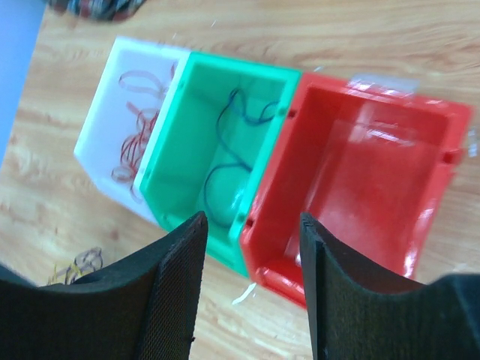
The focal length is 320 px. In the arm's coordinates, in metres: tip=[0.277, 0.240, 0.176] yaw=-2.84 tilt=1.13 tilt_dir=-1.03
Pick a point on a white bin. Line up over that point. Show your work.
White bin: at (113, 97)
Where the gripper would land: (340, 234)
Gap right in the image ≈ -0.240 m
Gap up in the image ≈ 0.156 m
Image right, in the arm's axes = (cos(yaw), sin(yaw)) = (cos(-2.84), sin(-2.84)) = (-0.955, -0.297)
Image up, in the arm's axes = (-sin(yaw), cos(yaw)) = (0.297, -0.955)
Move = gap right × image right + gap up × image up = -0.240 × (-0.955, -0.297) + 0.156 × (0.297, -0.955) = (0.276, -0.078) m
New position = tip + move = (0.277, 0.240) + (0.276, -0.078) = (0.553, 0.162) m
Distance to move = √(0.276² + (-0.078)²) = 0.287 m
Lined up before moving (within 0.02 m)? 0.287 ≥ 0.02, so no
